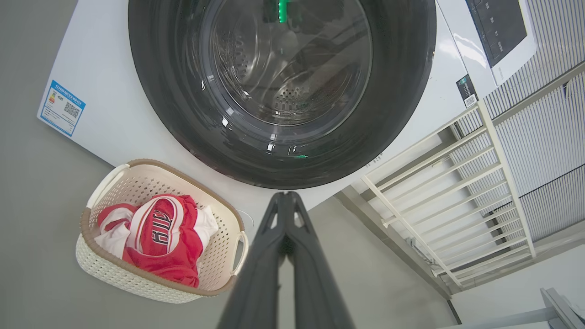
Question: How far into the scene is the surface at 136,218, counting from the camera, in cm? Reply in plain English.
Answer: The range from the camera to the surface at 136,218 is 43.7 centimetres.

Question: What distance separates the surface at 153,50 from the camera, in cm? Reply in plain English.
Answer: Relative to the camera, the surface at 153,50 sits at a depth of 37.2 centimetres.

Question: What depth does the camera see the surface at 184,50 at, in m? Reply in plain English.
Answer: The surface at 184,50 lies at roughly 0.390 metres from the camera.

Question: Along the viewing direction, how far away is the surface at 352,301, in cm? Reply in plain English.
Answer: The surface at 352,301 has a depth from the camera of 110.4 centimetres.

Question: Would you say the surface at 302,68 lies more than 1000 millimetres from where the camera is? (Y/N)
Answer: N.

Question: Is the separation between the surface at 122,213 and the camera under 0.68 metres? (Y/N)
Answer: Y.

